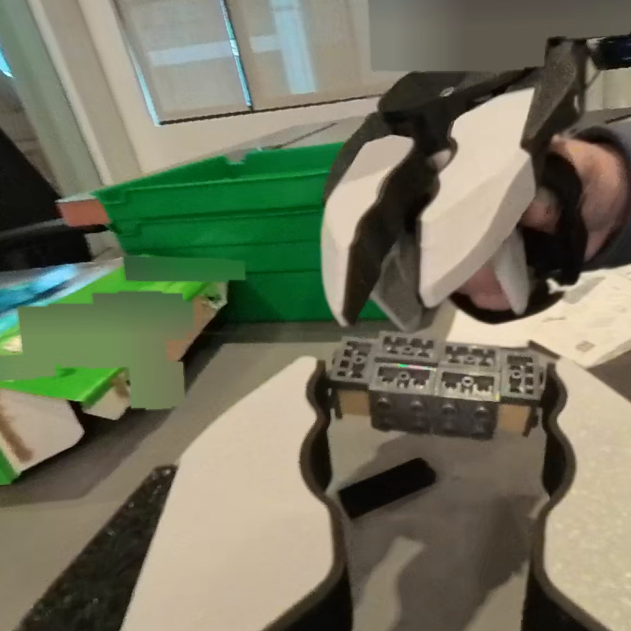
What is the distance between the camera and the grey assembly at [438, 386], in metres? Around 0.123 metres
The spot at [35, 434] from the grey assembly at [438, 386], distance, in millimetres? Around 308 millimetres
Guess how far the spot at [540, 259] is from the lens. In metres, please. Around 0.196 metres
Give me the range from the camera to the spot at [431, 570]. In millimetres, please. Around 210 millimetres
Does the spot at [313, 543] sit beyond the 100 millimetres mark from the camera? Nope
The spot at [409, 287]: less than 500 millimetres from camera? Yep
